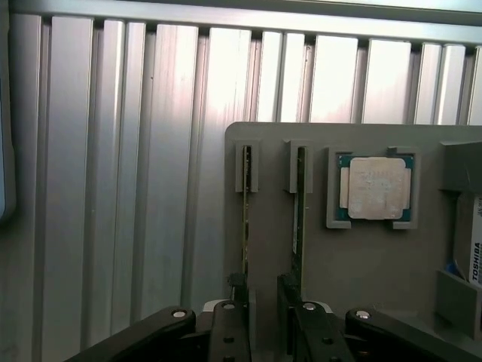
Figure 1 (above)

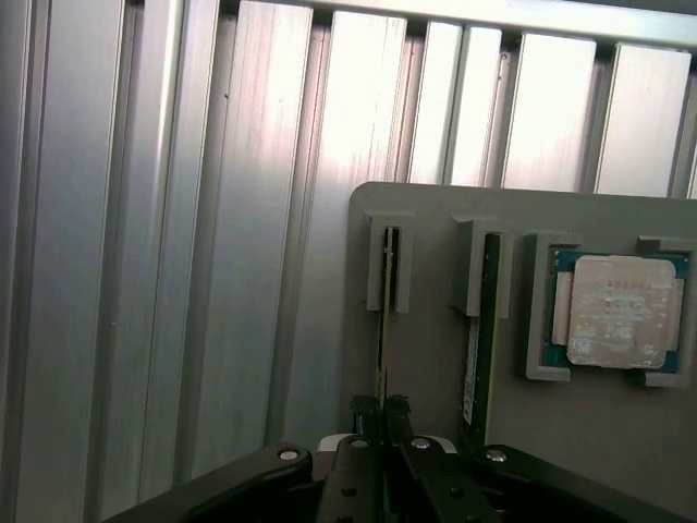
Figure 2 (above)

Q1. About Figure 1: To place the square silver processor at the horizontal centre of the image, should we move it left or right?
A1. left

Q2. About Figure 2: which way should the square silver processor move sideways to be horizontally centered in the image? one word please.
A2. left

